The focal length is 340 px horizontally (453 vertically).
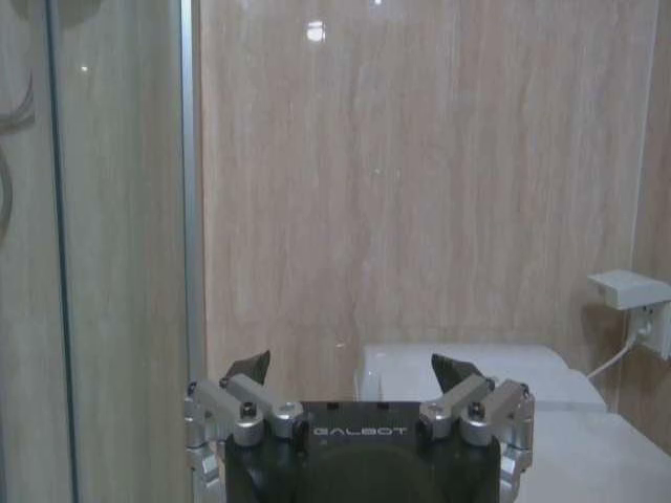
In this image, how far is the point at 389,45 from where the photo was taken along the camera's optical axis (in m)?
0.765

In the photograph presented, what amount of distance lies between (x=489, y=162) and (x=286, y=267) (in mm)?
510

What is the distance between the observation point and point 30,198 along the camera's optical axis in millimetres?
758

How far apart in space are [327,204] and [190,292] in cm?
35.0

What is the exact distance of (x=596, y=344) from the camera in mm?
832

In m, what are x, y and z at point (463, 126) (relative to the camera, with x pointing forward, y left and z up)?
(0.780, -0.285, 0.224)

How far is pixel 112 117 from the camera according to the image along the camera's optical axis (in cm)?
74.0

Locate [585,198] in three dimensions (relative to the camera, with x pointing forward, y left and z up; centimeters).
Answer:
(79.8, -58.4, 10.1)

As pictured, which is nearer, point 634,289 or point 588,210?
point 634,289

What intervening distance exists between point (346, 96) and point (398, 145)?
0.480ft

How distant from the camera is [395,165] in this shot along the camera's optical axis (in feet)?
2.575

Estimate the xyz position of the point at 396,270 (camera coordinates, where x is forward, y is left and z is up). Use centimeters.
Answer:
(80.6, -13.4, -2.8)

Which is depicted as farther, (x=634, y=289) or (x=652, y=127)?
(x=652, y=127)

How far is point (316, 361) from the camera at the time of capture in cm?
81.9

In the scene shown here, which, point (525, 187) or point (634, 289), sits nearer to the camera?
point (634, 289)

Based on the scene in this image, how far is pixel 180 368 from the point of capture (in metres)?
0.747

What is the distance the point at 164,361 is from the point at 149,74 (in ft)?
1.549

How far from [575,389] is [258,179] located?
0.699 metres

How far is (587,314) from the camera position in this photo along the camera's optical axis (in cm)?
82.5

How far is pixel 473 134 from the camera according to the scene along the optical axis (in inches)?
30.76

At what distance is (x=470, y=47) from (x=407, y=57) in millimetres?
145
